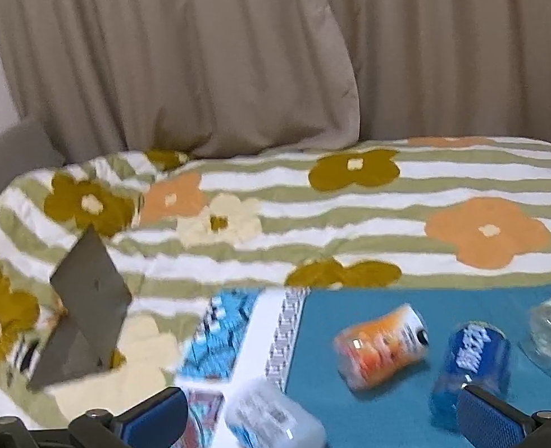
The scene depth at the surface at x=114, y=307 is 0.85 m.
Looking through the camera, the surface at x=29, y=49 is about 1.40 m away.
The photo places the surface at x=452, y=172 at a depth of 1.09 m.
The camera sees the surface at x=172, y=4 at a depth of 1.35 m.
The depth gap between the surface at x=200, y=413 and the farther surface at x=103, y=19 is 0.95 m.
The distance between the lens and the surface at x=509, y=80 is 1.30 m.
